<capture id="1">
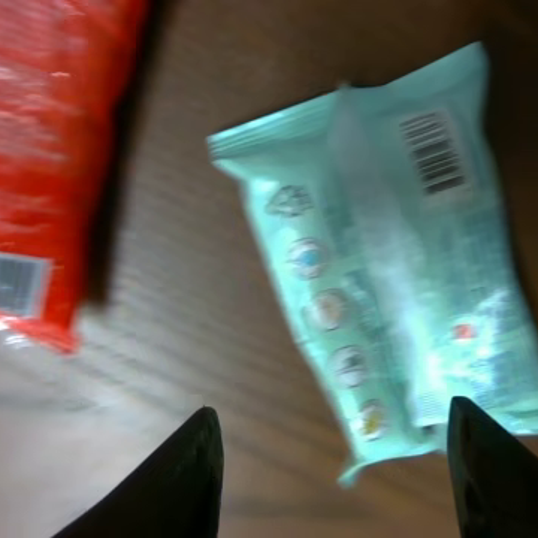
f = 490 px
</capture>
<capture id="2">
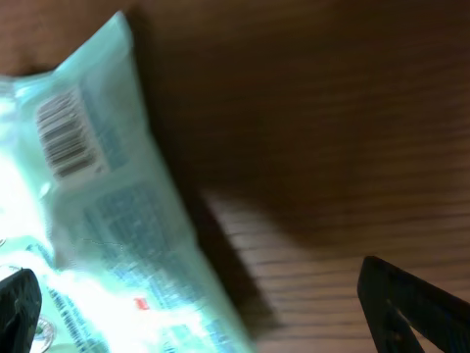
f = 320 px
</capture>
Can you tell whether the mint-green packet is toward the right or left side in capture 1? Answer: Right
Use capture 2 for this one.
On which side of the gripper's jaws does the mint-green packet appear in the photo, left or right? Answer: Left
